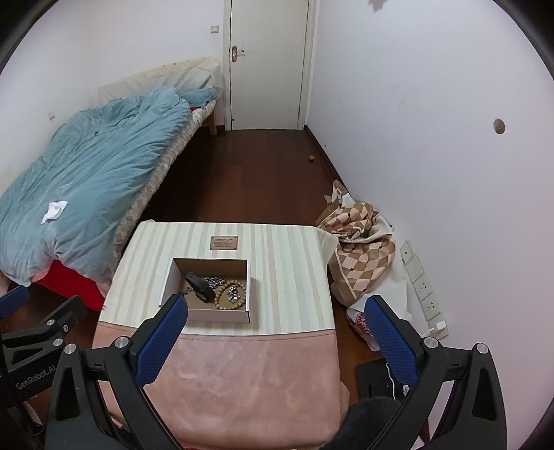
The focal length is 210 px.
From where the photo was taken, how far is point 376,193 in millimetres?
1035

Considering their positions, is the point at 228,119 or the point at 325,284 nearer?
the point at 325,284

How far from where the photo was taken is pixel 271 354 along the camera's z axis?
0.380 metres

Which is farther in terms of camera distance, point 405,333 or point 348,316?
point 348,316

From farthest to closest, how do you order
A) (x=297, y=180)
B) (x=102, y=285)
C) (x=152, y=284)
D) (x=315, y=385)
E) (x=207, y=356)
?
(x=297, y=180)
(x=102, y=285)
(x=152, y=284)
(x=207, y=356)
(x=315, y=385)

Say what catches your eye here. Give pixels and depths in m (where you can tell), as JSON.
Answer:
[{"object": "table", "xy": [287, 260], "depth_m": 0.543}, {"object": "checkered cloth bag", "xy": [364, 256], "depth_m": 0.860}, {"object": "small brown label", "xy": [224, 242], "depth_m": 0.570}, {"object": "small open cardboard box", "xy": [166, 287], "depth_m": 0.397}, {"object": "wooden bead bracelet", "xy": [225, 301]}]

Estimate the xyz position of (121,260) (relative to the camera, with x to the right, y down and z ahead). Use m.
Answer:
(-0.446, 0.073, 0.500)

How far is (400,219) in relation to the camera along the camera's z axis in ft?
2.783

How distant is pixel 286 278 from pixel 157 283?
324 mm

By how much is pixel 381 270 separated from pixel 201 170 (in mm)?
1516

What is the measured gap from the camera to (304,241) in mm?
590

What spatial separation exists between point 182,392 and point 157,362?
1.218ft

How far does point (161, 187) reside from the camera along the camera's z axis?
1473 millimetres

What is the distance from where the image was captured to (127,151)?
69.4 centimetres

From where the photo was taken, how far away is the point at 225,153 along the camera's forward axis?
6.128 ft

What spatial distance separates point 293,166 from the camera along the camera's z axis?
1746 mm

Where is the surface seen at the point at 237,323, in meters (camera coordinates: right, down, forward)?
(-0.082, 0.187, 0.422)

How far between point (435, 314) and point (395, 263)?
0.291 m
